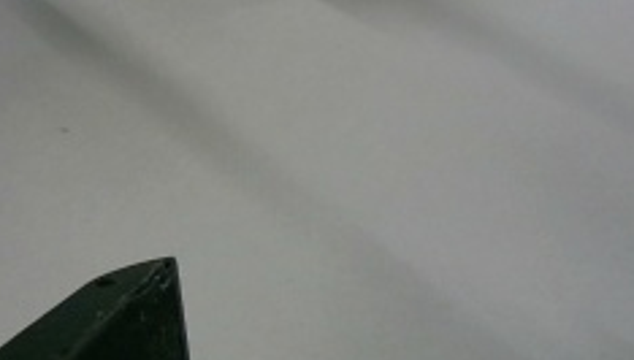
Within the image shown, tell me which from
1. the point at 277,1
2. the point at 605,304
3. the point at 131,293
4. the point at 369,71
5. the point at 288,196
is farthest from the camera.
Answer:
the point at 277,1

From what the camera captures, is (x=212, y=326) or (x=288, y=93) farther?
(x=288, y=93)

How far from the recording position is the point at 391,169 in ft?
0.542

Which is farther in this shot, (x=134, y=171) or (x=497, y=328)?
(x=134, y=171)

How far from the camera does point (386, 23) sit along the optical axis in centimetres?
20.3

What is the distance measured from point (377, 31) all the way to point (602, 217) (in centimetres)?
10.1

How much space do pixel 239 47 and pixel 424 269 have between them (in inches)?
4.43

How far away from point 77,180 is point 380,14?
0.112m

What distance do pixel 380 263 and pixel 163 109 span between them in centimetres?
9.9

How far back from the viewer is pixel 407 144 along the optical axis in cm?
16.9

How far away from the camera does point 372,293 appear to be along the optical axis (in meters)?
0.144

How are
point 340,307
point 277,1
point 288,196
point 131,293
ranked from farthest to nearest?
point 277,1 > point 288,196 > point 340,307 > point 131,293

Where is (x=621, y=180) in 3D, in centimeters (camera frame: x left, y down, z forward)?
(-7.8, 0.0, 14.1)

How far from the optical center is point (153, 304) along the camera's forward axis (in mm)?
85

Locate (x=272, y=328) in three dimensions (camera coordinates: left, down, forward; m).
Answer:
(0.011, 0.037, 0.147)

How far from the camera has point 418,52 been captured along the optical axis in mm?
190

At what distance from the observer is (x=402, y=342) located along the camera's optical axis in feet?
0.439

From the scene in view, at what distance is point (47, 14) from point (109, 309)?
0.714 feet

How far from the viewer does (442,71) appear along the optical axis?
0.182m

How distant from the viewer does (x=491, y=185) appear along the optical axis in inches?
5.99

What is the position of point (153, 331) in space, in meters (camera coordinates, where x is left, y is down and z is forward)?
(0.022, 0.021, 0.084)

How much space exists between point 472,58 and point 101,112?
0.412 feet
